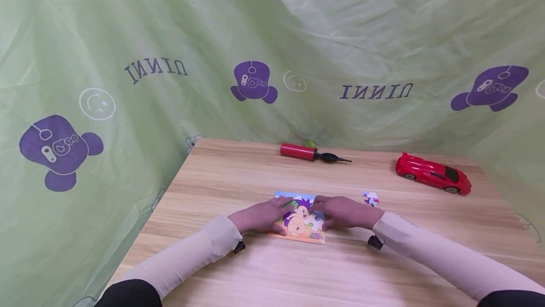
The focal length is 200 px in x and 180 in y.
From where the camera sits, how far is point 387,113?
57.1 cm

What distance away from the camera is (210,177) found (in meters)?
0.660

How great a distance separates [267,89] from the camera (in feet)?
1.872

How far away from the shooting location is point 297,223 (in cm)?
53.7

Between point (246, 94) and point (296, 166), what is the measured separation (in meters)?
0.303

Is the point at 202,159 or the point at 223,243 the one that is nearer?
the point at 223,243

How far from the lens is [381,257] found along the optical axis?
1.496ft

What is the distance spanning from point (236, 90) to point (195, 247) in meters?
0.449

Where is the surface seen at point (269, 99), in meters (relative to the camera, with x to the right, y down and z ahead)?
(-0.010, -0.181, 0.599)

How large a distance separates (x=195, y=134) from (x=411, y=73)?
0.718 metres

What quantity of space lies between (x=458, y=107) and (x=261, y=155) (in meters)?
0.605

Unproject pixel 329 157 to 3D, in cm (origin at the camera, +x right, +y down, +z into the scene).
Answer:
(19.6, 1.4, 68.4)

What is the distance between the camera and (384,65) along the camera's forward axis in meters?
0.455

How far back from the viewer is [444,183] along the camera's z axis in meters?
0.576

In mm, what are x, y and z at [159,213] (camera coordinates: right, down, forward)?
(-327, 191, 569)

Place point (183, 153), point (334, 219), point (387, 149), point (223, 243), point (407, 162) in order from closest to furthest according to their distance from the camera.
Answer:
point (223, 243)
point (334, 219)
point (407, 162)
point (387, 149)
point (183, 153)

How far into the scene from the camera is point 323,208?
48.7 centimetres

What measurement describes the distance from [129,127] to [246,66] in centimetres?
34.7

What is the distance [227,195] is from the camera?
0.609 metres

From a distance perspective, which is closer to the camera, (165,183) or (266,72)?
(266,72)

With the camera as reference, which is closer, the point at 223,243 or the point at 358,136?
the point at 223,243

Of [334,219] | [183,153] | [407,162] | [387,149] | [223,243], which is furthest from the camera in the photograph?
[183,153]

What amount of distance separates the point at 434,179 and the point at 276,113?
52.3 cm
